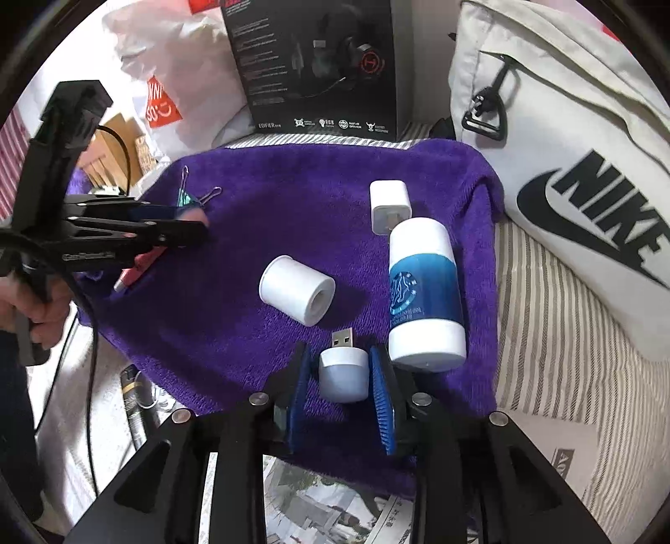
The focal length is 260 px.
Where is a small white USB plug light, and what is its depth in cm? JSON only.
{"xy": [344, 373], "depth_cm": 10.7}
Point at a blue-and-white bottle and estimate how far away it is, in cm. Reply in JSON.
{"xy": [425, 293], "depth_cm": 10.7}
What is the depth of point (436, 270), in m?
0.11
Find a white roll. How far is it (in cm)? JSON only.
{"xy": [297, 290], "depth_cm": 12.5}
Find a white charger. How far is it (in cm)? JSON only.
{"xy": [390, 205], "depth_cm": 15.2}
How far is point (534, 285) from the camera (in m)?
0.14
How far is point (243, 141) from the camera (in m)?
0.32
